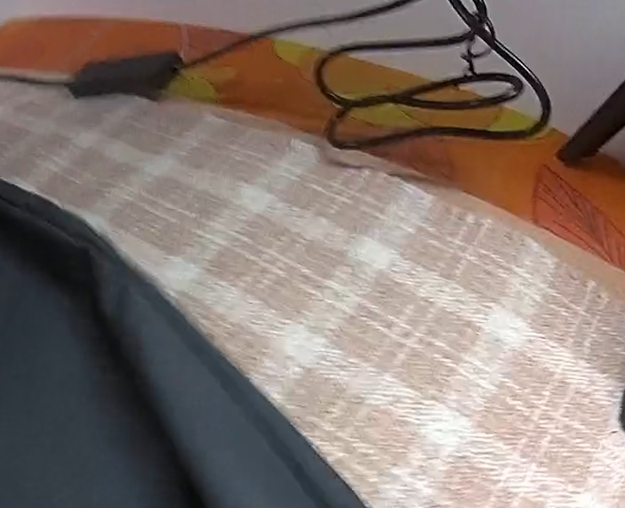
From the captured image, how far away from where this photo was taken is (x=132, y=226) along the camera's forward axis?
0.207 metres

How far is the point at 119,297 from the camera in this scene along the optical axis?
6.08 inches

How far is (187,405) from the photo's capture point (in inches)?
5.06

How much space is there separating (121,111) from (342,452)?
0.210 m

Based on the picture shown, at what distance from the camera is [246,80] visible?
0.275 metres

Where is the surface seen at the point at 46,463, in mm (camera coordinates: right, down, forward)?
(-76, 57, 135)

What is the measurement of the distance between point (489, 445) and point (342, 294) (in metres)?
0.067

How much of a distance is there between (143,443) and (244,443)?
3.6 centimetres

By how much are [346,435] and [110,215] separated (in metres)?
0.131

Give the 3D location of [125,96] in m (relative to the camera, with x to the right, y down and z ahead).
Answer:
(-0.098, -0.090, 0.281)

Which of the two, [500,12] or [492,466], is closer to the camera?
[492,466]

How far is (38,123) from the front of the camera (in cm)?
27.5

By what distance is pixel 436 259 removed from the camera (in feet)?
0.621

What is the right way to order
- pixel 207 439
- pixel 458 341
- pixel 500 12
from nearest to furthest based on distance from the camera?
pixel 207 439 < pixel 458 341 < pixel 500 12

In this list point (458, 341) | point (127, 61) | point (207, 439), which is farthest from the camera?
point (127, 61)

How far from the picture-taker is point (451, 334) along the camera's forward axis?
168 millimetres

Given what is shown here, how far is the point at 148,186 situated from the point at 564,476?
0.188m

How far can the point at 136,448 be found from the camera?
0.449 feet

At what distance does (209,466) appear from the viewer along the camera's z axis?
0.117 metres

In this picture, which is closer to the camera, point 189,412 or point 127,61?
point 189,412

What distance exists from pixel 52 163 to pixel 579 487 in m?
0.255

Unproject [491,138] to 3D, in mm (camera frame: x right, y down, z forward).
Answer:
(80, -55, 238)

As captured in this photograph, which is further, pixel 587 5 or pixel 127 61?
pixel 127 61
